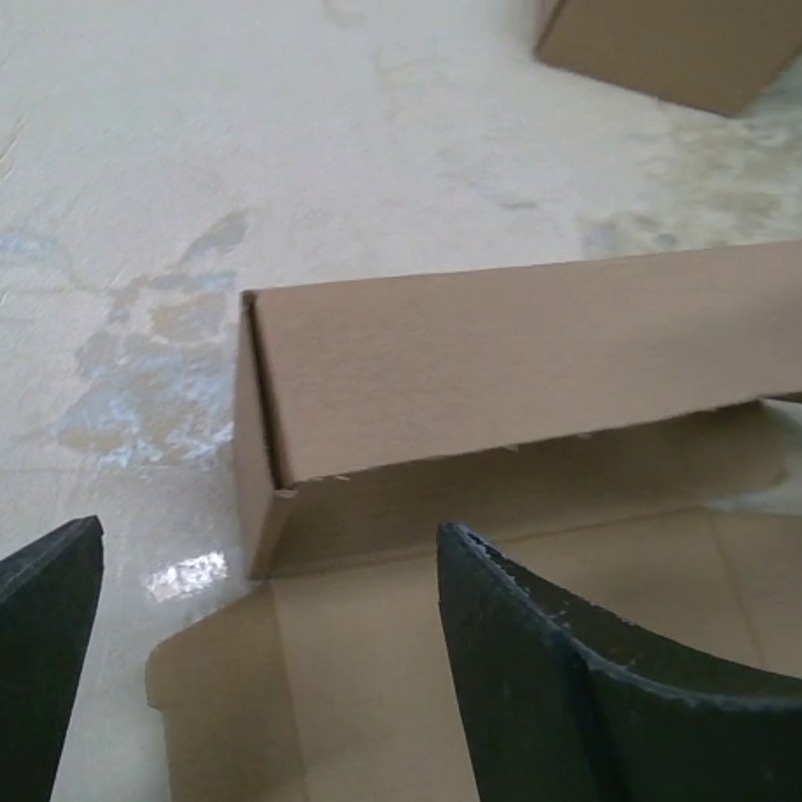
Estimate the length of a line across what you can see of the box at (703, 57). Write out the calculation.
Actual size ≈ 11.3 cm
Endpoints: (538, 57), (795, 57)
Size in pixels = 795 − 538 = 257 px
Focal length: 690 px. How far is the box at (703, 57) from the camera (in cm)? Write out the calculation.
Distance = focal length × actual size ÷ size in pixels = 690 × 11.3 ÷ 257 = 30.3 cm
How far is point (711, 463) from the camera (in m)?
0.269
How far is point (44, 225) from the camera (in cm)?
26.1
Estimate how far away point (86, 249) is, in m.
0.260
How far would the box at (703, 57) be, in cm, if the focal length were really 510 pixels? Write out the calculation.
Distance = focal length × actual size ÷ size in pixels = 510 × 11.3 ÷ 257 = 22.4 cm
